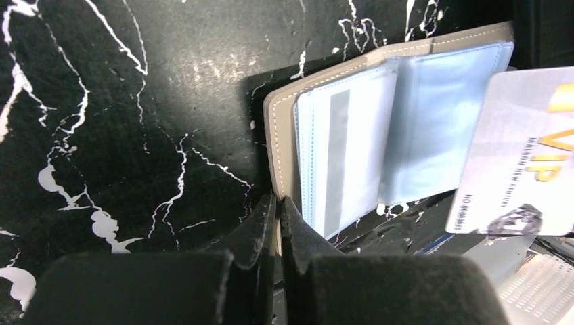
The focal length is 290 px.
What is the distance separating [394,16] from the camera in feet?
0.462

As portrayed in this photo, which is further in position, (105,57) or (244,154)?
(244,154)

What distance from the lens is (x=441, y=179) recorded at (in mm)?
186

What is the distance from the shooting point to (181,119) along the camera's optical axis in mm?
110

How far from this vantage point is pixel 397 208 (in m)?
0.229

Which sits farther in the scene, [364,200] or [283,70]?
[364,200]

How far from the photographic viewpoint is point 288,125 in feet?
0.411

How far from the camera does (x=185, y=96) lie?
10.7cm

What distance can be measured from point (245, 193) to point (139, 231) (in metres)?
0.049

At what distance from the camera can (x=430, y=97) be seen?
0.508ft

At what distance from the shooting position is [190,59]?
0.102m

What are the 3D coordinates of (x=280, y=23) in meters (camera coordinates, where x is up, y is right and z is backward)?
(0.055, -0.001, -0.113)

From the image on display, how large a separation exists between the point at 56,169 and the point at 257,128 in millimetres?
74

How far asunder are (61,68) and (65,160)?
30 millimetres

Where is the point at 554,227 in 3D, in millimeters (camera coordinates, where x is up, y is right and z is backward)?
(-29, 127, -135)

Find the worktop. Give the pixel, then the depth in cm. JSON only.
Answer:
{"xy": [135, 135], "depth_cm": 10.4}

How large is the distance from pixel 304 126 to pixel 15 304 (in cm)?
13.1

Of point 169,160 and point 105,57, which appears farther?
point 169,160
